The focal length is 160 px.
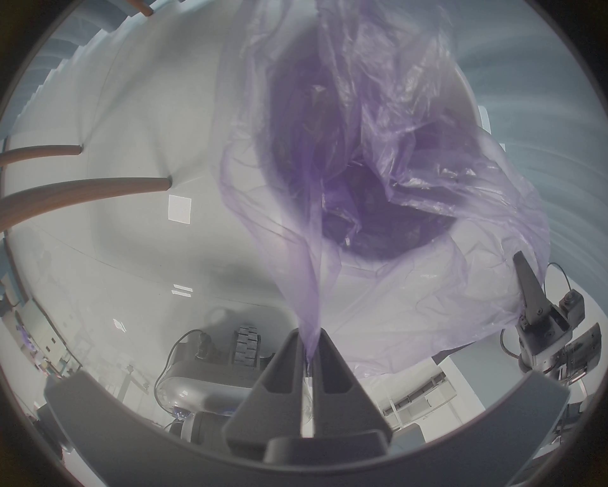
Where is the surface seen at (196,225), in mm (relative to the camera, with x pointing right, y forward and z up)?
(-237, 321, 41)

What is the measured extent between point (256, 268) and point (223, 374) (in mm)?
259

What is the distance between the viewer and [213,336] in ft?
1.504

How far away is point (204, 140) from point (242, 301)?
1.292ft

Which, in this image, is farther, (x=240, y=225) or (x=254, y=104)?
(x=240, y=225)

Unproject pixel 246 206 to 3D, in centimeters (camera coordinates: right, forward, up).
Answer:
(-10.2, 28.2, 6.7)

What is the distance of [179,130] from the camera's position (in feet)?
0.778

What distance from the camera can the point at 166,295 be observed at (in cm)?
38.2

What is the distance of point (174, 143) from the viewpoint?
9.70 inches

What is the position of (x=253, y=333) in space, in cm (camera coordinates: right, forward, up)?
(-13.8, 40.9, -24.7)

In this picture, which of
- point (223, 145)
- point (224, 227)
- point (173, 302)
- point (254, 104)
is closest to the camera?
point (254, 104)

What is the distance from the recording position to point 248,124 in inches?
8.67

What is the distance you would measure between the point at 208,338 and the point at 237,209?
0.409m

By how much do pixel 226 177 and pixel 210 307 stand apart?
0.356 m

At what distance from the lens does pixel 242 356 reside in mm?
351

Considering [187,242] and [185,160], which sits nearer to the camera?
[185,160]

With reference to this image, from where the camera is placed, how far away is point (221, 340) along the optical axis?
1.541 ft

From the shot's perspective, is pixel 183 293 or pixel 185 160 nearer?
pixel 185 160

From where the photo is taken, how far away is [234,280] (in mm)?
388

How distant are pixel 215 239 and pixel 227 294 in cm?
15.4

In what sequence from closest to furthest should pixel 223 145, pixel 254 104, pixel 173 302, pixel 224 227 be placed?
pixel 254 104 → pixel 223 145 → pixel 224 227 → pixel 173 302

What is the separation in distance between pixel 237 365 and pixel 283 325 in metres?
0.182

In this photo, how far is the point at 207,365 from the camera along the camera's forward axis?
0.971 feet
